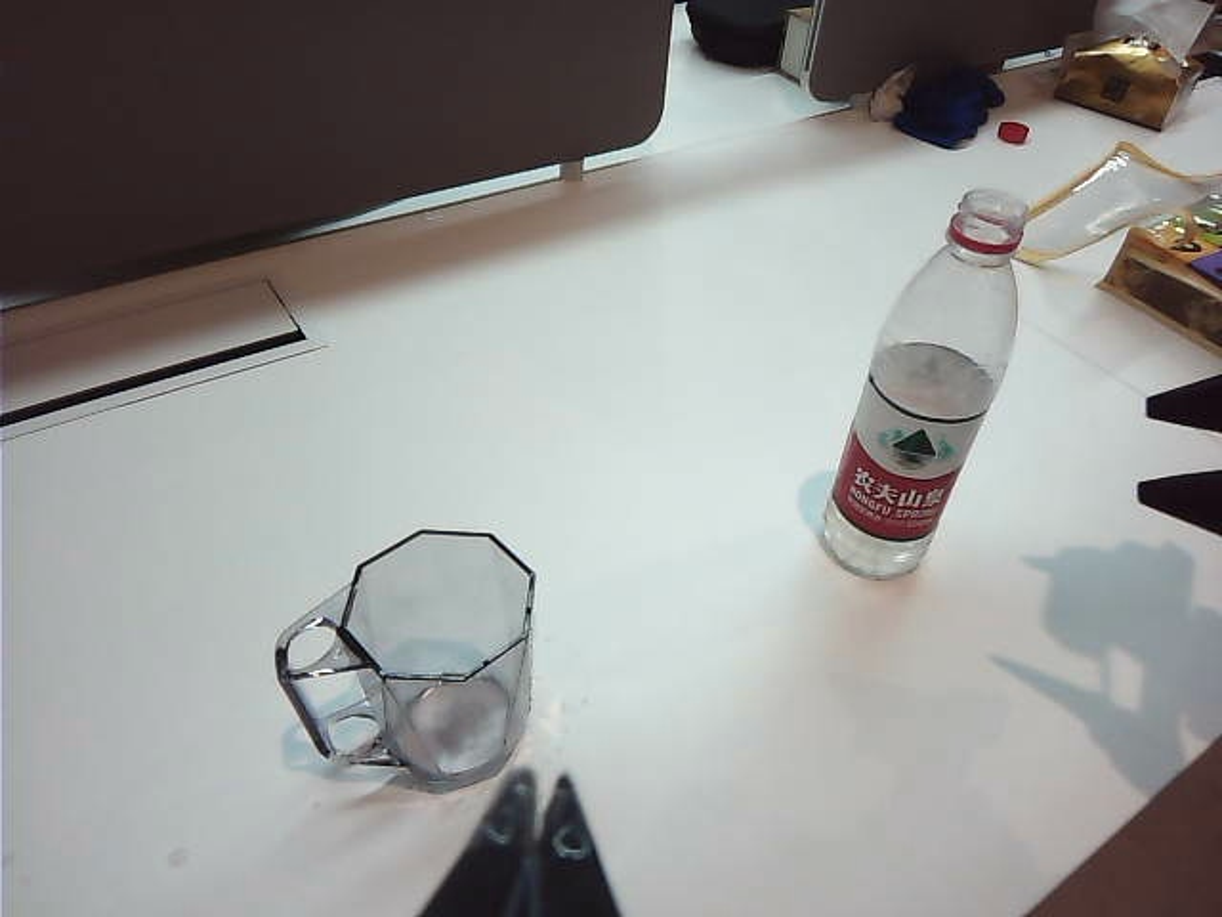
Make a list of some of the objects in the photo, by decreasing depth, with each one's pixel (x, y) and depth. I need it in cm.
1. gold snack bag: [1138, 81], 104.3 cm
2. red bottle cap: [1012, 132], 100.7 cm
3. dark blue glove: [946, 111], 98.9 cm
4. dark desk divider panel: [138, 136], 61.1 cm
5. clear water bottle: [942, 354], 40.9 cm

